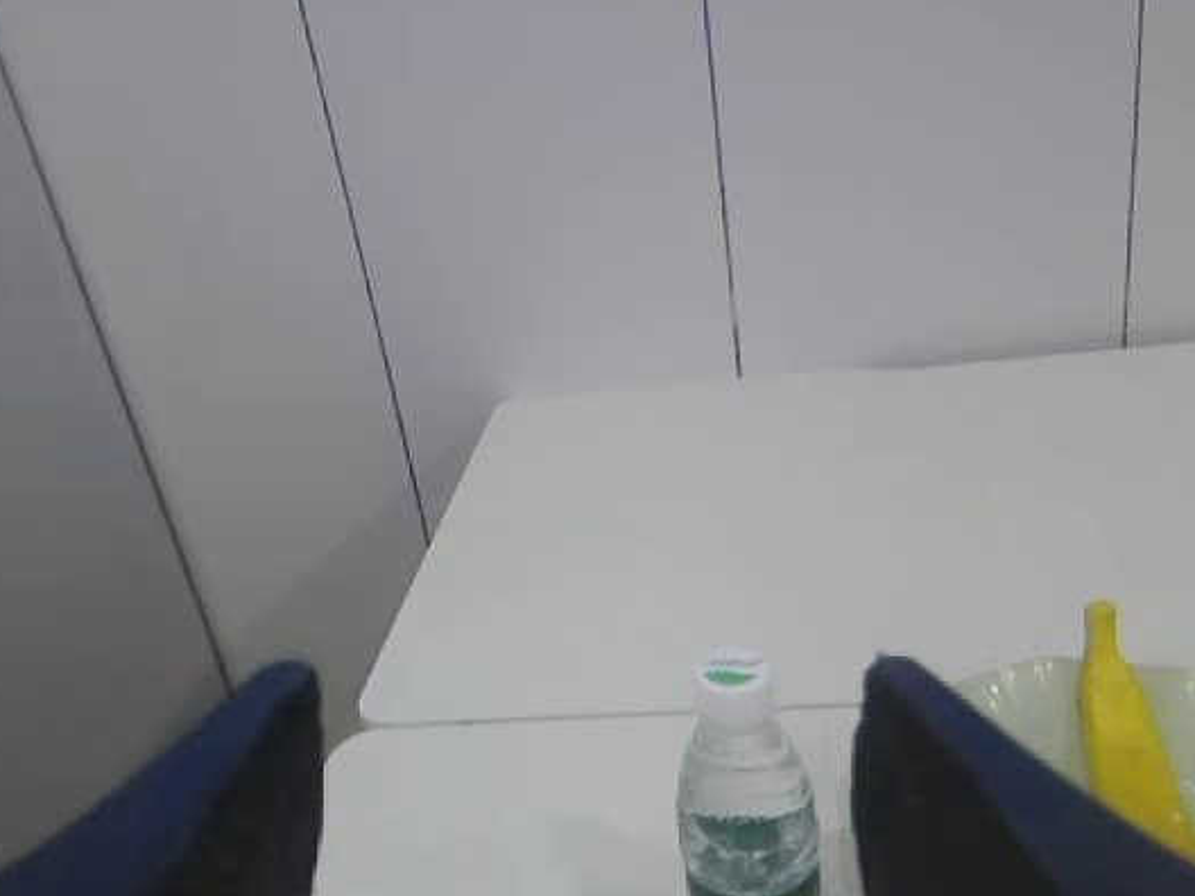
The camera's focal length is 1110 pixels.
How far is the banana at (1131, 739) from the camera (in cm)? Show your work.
True size ≈ 4.0 cm
Opposite edges: (1088, 756), (1160, 729)
Size in the image = √((1160 - 1088)² + (756 - 729)²) = 77 px
Distance from the camera = focal length · true size / size in the image = 1110 · 4.0 / 77 = 57.7 cm
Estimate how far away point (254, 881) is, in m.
0.10
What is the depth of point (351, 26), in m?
1.11
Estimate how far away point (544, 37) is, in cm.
109.5
